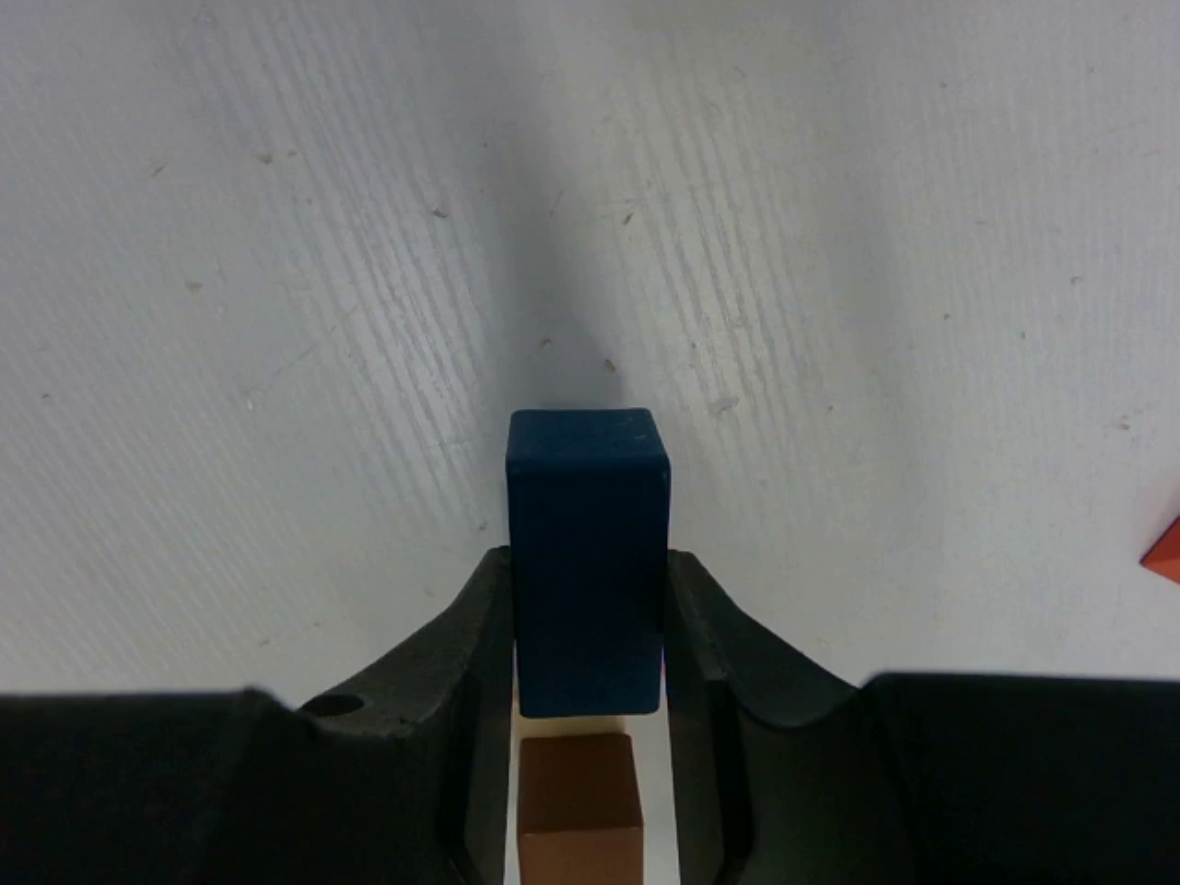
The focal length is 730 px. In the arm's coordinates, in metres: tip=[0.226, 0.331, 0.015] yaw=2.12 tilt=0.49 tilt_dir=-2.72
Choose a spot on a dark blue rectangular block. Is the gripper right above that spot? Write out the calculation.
Dark blue rectangular block: pixel (587, 552)
Going straight down, the gripper lands at: (598, 541)
Error right in the picture ≈ -0.003 m
Error up in the picture ≈ 0.007 m
Picture right, in the arm's axes = (cos(yaw), sin(yaw)) = (cos(2.12), sin(2.12)) = (-0.522, 0.853)
Picture up, in the arm's axes = (-sin(yaw), cos(yaw)) = (-0.853, -0.522)
Move = error right * picture right + error up * picture up = -0.003 * (-0.522, 0.853) + 0.007 * (-0.853, -0.522) = (-0.004, -0.006) m
Goal = tip + move = (0.226, 0.331) + (-0.004, -0.006) = (0.222, 0.325) m
Length of the move = sqrt((-0.004)^2 + (-0.006)^2) = 0.007 m
Lined up (within 0.02 m)? 0.007 < 0.02, so yes
